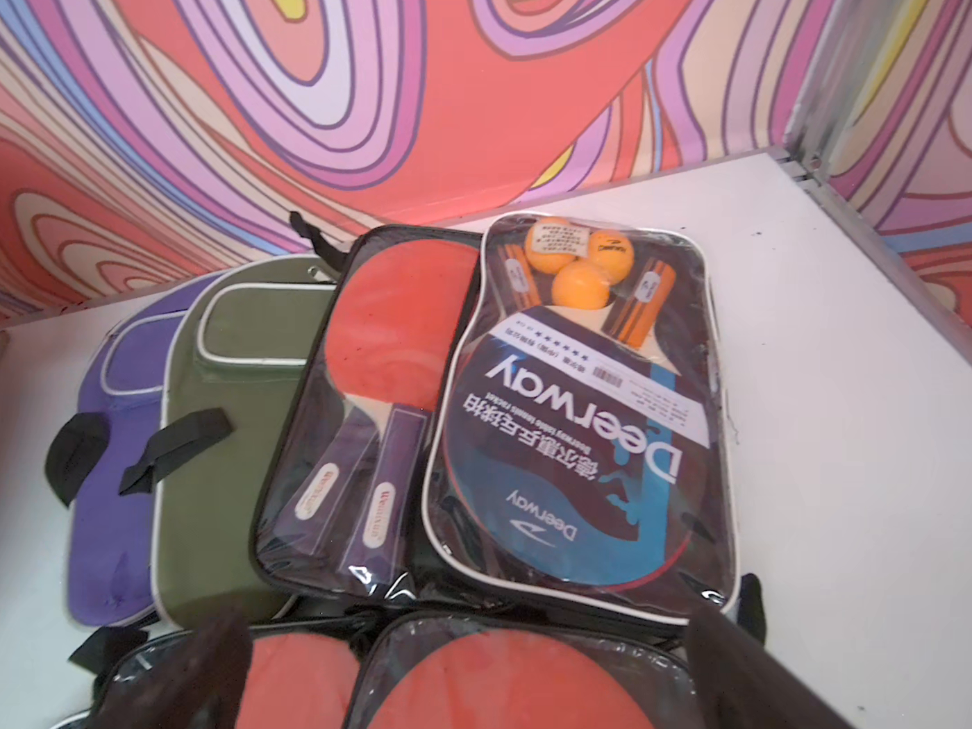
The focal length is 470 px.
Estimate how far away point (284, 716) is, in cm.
21.3
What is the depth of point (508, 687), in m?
0.215
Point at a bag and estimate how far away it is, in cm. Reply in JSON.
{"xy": [577, 504], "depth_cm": 24.8}
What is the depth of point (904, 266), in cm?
41.4
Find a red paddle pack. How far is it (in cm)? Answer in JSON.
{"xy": [331, 545], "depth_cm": 25.6}
